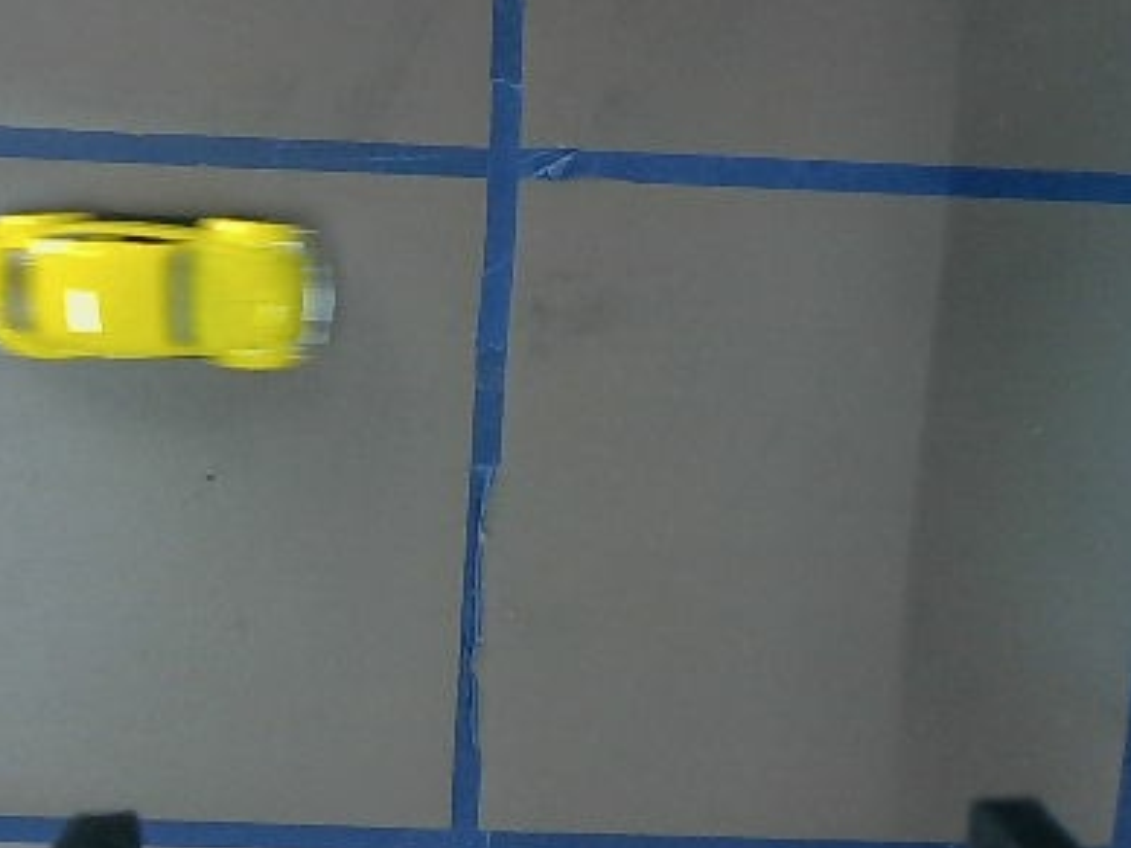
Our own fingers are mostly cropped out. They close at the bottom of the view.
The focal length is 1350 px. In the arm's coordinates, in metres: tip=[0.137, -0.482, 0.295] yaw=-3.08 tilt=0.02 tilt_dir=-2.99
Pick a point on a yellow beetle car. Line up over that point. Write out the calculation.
Yellow beetle car: at (53, 287)
Going straight down, the gripper lands at: (471, 438)
Error right in the picture ≈ -0.131 m
Error up in the picture ≈ 0.055 m
Picture right, in the arm's axes = (cos(yaw), sin(yaw)) = (cos(-3.08), sin(-3.08)) = (-0.998, -0.062)
Picture up, in the arm's axes = (-sin(yaw), cos(yaw)) = (0.062, -0.998)
Move = error right * picture right + error up * picture up = -0.131 * (-0.998, -0.062) + 0.055 * (0.062, -0.998) = (0.134, -0.047) m
New position = tip + move = (0.137, -0.482) + (0.134, -0.047) = (0.271, -0.529) m
Distance to move = sqrt(0.134^2 + (-0.047)^2) = 0.142 m
Lined up already (within 0.02 m)? 0.142 >= 0.02, so no
